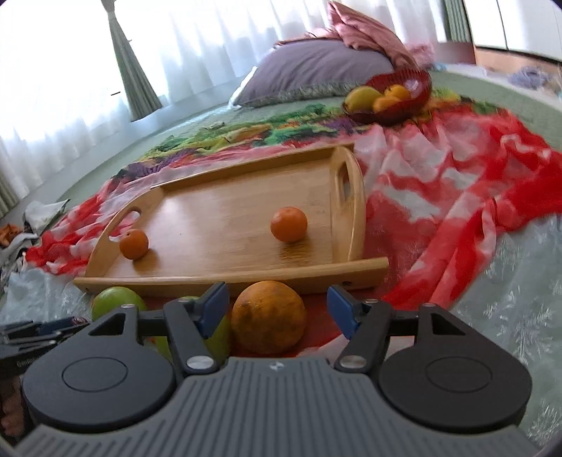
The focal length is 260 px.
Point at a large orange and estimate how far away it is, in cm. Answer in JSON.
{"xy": [268, 321], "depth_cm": 15.3}
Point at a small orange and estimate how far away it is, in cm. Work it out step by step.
Location: (289, 223)
Endpoints: (270, 224), (307, 224)
Size in the image = 307 − 270 = 37 px
Physical size ≈ 3.5 cm
Distance from the camera = focal length × physical size / size in the image = 260 × 3.5 / 37 = 24.6 cm
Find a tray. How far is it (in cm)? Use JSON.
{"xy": [206, 224], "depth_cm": 32.5}
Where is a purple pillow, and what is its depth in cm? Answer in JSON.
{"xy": [311, 69], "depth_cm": 83.6}
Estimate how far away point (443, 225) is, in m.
0.200
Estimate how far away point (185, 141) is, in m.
0.905
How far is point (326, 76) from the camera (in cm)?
80.7
